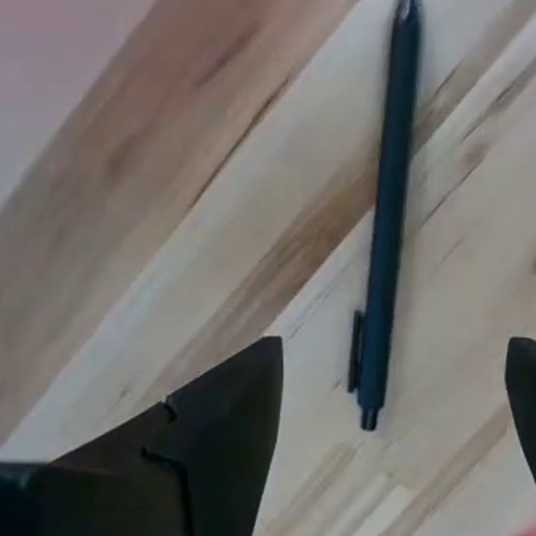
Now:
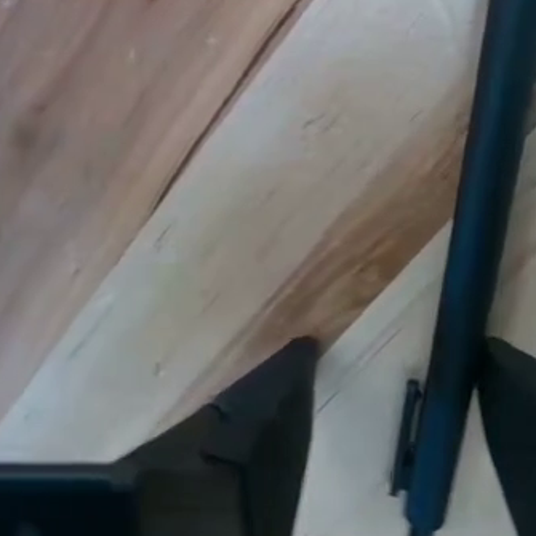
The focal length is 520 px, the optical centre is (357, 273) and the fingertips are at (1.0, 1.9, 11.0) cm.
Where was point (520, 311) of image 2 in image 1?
[415, 266]
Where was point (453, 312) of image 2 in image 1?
[376, 272]
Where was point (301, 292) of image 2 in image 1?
[281, 256]
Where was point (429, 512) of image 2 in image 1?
[373, 398]
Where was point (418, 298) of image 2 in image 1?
[353, 259]
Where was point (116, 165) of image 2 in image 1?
[170, 180]
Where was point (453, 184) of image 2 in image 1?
[371, 191]
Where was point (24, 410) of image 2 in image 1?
[93, 346]
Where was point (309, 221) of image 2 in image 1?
[285, 213]
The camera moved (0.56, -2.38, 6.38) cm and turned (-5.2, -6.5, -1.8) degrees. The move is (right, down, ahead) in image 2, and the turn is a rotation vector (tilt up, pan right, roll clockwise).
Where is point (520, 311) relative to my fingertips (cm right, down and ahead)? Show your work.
In image 1: (415, 266)
Lens distortion: small
With the camera's turn undone = (415, 266) rotated by (5.2, 6.5, 1.8) degrees = (477, 221)
Disparity in y = 221 - 311 = -90 px
Pixels from centre = 221 - 273 = -52 px
Depth = (focal length · move down - pixels from centre · move ahead) / disparity = (520 · (-2.38) - (-52) · 6.38) / (-90) = (-1237.6 - (-331.76)) / (-90) = -905.84 / (-90) = 10.1 cm
Right of the camera = (x - centre x) · depth / focal length = (520 - 357) · 10.1 / 520 = 3.2 cm
Down from the camera = (y - centre y) · depth / focal length = (311 - 273) · 10.1 / 520 = 0.7 cm
Offset = (right, down, depth) - fingertips = (3.2, 0.7, 10.1) - (1.0, 1.9, 11.0) = (2.2, -1.2, -0.9) cm
Between the fingers? maybe
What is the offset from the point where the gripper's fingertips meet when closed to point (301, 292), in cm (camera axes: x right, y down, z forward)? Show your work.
In image 1: (281, 256)
Lens distortion: small
With the camera's turn undone = (281, 256) rotated by (5.2, 6.5, 1.8) degrees = (342, 207)
Disparity in y = 207 - 292 = -85 px
Pixels from centre = 207 - 273 = -66 px
Depth = (focal length · move down - pixels from centre · move ahead) / disparity = (520 · (-2.38) - (-66) · 6.38) / (-85) = (-1237.6 - (-421.08)) / (-85) = -816.52 / (-85) = 9.6 cm
Right of the camera = (x - centre x) · depth / focal length = (301 - 357) · 9.6 / 520 = -1.0 cm
Down from the camera = (y - centre y) · depth / focal length = (292 - 273) · 9.6 / 520 = 0.4 cm
Offset = (right, down, depth) - fingertips = (-1.0, 0.4, 9.6) - (1.0, 1.9, 11.0) = (-2.0, -1.5, -1.4) cm
Between the fingers? no
